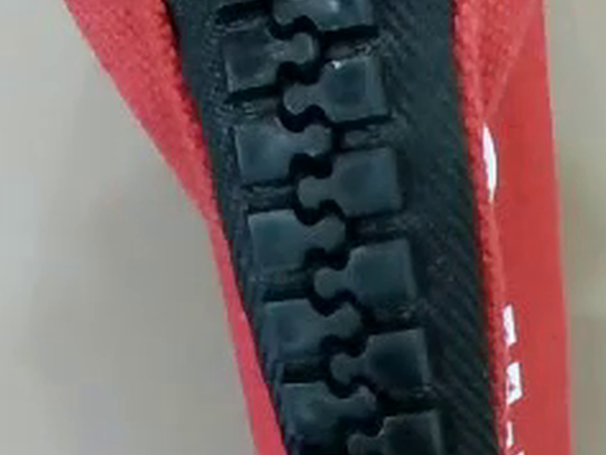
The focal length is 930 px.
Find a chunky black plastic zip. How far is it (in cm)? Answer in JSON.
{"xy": [305, 131], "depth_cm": 7.2}
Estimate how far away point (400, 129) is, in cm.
7.2
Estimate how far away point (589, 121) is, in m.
0.180
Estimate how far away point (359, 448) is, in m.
0.079
